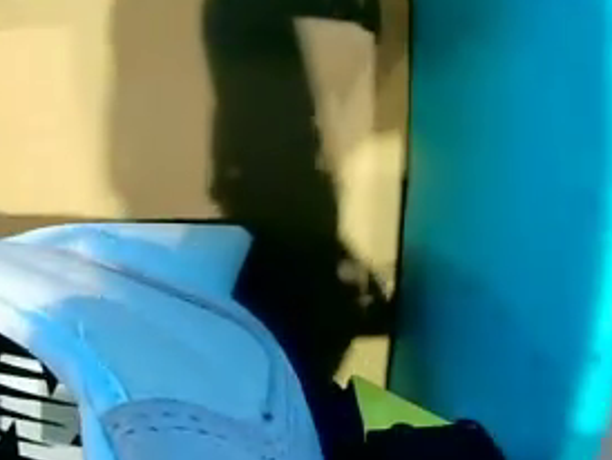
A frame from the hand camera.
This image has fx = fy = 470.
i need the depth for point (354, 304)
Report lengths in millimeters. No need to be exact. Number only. 207
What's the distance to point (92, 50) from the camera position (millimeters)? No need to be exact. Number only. 191
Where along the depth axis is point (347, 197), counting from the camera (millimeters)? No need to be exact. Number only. 202
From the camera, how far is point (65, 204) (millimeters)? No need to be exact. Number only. 196
